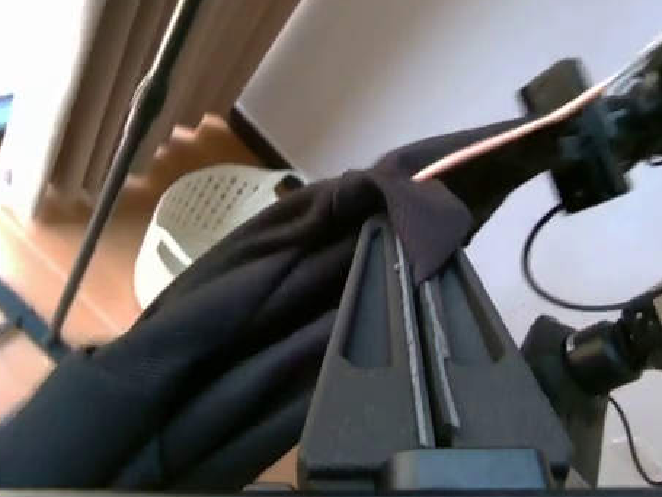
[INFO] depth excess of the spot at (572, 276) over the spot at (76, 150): 0.29 m
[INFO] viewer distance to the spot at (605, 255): 1.40 m
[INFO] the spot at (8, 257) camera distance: 1.23 m
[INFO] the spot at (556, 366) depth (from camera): 0.62 m
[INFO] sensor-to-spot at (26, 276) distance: 1.23 m
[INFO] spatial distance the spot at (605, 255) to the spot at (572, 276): 0.13 m
